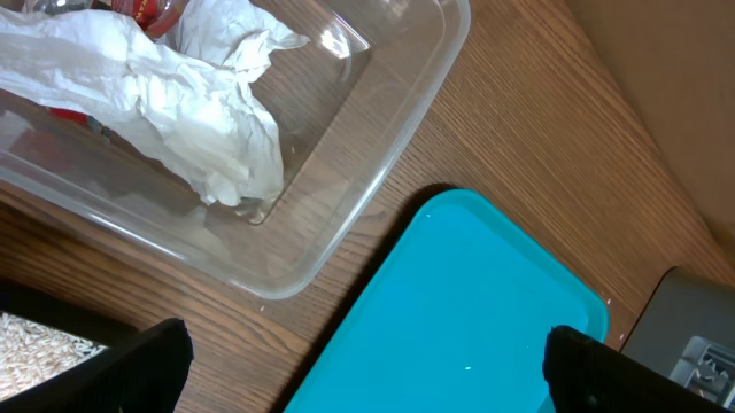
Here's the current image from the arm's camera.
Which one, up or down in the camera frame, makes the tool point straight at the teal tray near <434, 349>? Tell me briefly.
Down, in the camera frame.

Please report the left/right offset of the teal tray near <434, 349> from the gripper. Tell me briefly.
Roughly 6.3 cm right for the teal tray near <434, 349>.

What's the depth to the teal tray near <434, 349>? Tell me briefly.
Maybe 34.7 cm.

